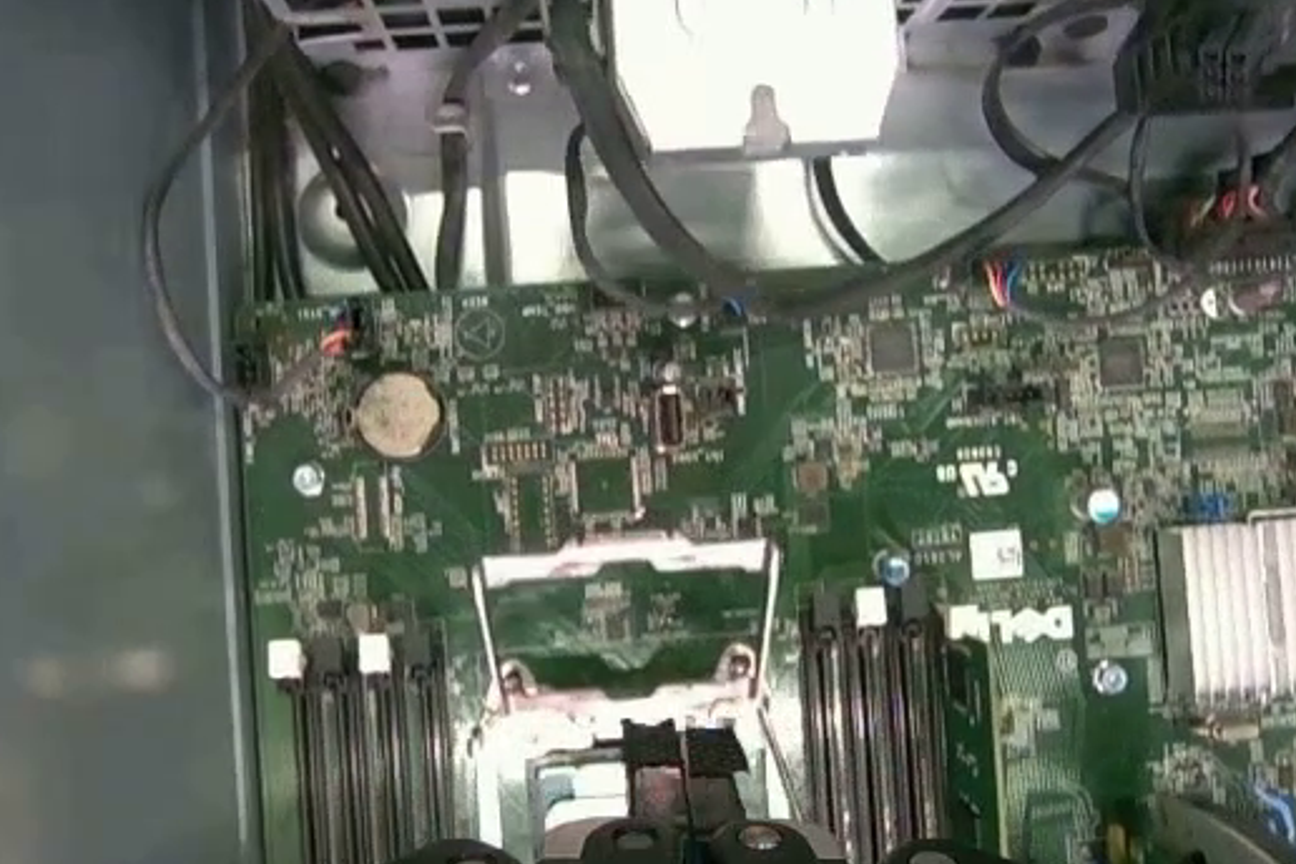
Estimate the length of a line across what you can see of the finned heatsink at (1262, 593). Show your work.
Physical size: about 4.4 cm
Edges: (1256, 520), (1272, 695)
Apparent size = sqrt((1272 - 1256)^2 + (695 - 520)^2) = 176 px
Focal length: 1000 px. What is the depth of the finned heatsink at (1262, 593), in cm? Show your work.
Depth = focal length * physical size / apparent size = 1000 * 4.4 / 176 = 25.0 cm
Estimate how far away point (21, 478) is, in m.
0.159
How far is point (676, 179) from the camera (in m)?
0.266
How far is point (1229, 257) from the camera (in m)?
0.250
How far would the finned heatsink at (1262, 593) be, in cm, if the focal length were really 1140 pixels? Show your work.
Depth = focal length * physical size / apparent size = 1140 * 4.4 / 176 = 28.5 cm
